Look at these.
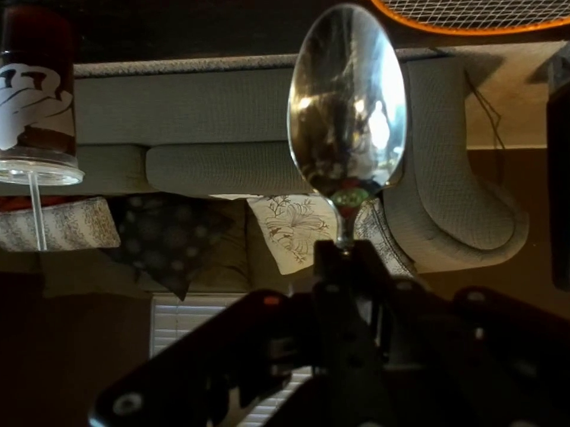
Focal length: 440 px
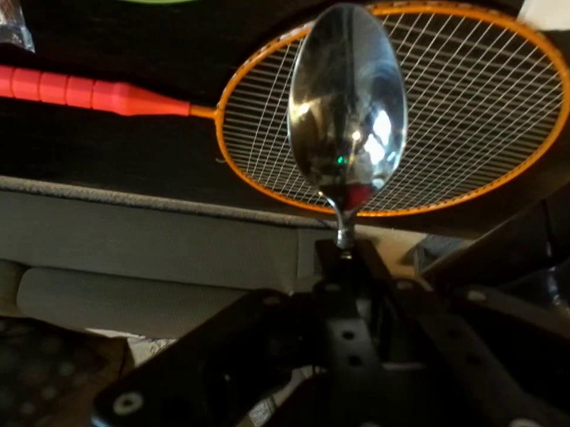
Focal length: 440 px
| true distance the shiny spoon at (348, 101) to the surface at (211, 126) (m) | 0.3 |
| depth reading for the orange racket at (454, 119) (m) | 0.4 |
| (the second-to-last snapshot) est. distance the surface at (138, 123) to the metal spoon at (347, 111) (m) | 1.2 |
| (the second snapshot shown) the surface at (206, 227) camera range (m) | 1.2 |
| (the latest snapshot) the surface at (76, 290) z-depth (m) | 1.1 |
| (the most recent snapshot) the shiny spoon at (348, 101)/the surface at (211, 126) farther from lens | surface at (211, 126) |
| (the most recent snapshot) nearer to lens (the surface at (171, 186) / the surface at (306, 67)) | surface at (306, 67) |
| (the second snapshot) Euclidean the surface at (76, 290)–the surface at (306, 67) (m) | 1.2 |
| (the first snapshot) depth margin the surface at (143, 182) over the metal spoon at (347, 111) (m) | 1.1 |
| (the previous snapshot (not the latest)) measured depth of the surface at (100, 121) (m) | 1.2 |
